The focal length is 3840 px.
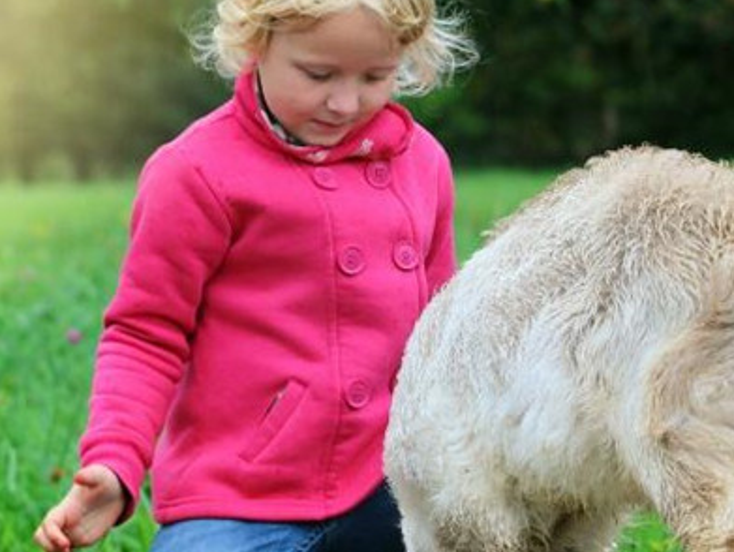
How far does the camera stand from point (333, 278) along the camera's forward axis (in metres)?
7.05

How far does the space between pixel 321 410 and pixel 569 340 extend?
1.76 m

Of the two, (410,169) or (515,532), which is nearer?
(515,532)

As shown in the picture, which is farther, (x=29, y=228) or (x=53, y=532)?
(x=29, y=228)

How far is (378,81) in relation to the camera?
22.3 ft

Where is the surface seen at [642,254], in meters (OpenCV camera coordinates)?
(0.38, -0.03, 5.28)

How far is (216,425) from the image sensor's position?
281 inches

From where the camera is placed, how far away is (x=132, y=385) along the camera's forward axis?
684 centimetres

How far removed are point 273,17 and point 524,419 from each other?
148cm

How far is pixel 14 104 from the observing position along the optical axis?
49.7m

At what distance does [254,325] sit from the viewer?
708 cm

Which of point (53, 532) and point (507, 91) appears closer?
point (53, 532)

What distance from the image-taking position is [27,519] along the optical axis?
32.4 feet

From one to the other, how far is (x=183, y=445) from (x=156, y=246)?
0.47m

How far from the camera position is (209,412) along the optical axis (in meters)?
7.13

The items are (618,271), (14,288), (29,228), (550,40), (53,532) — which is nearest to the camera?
(618,271)

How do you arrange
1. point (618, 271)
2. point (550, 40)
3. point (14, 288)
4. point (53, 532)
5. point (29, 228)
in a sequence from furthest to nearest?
point (550, 40), point (29, 228), point (14, 288), point (53, 532), point (618, 271)

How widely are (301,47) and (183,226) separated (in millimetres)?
452

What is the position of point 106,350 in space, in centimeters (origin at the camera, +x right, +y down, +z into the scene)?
(-47, 13, 694)

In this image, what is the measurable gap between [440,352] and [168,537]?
4.77 feet

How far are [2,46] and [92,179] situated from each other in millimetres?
13180

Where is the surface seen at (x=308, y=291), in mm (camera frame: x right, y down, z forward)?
(-107, 29, 7057)

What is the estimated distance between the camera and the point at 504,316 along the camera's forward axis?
559cm
